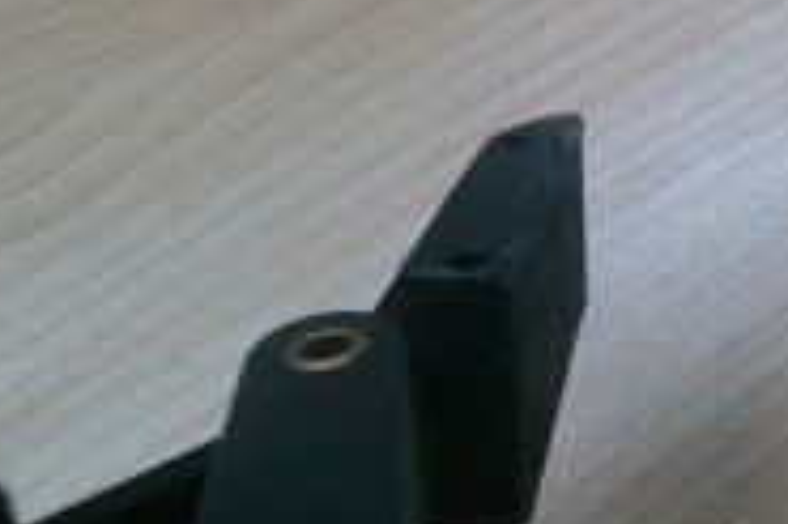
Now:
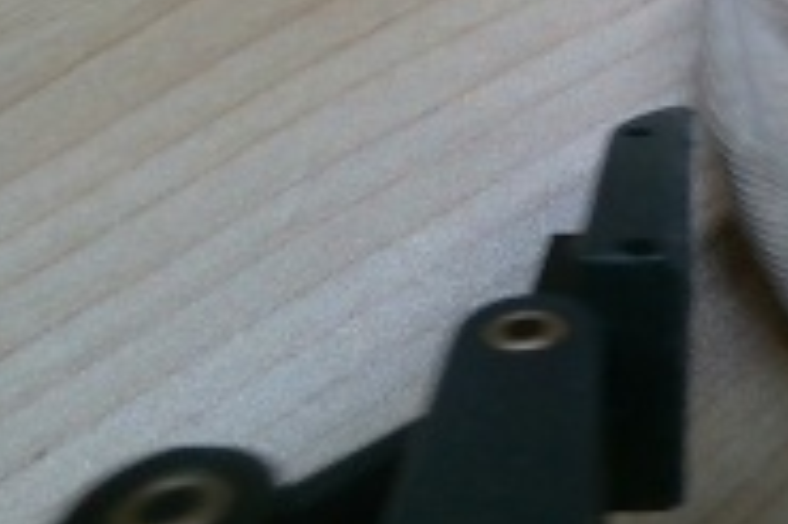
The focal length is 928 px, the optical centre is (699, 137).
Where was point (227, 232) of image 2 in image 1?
[629, 19]
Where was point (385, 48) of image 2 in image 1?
out of view
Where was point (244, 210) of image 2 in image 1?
[637, 8]
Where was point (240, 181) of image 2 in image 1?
out of view
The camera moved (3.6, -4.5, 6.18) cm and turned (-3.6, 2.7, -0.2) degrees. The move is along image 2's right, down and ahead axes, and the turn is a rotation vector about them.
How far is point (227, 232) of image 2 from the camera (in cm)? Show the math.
In image 1: (629, 19)
Lens distortion: small
With the camera's turn undone = (629, 19) rotated by (3.6, -2.7, 0.2) degrees = (584, -42)
Shift in x = 584 − 227 = 357 px
Pixels from centre = 584 − 699 = -115 px
Depth = (focal length × move right − pixels from centre × move ahead) / shift = (928 × 3.6 − (-115) × 6.18) / 357 = (3340.8 − (-710.7)) / 357 = 4051.5 / 357 = 11.3 cm
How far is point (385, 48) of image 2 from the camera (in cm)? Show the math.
In image 1: out of view, so can't triangulate
Depth ≈ 12.6 cm
